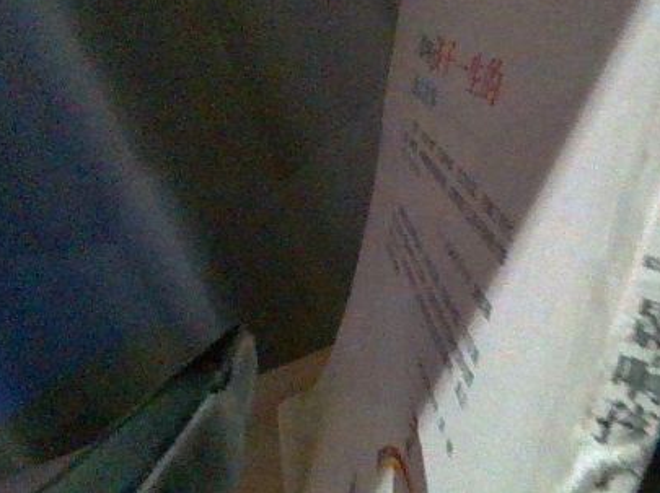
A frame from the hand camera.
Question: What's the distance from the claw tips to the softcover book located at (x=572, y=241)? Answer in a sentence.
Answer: The gap from the gripper tips to the softcover book located at (x=572, y=241) is around 3.6 cm.

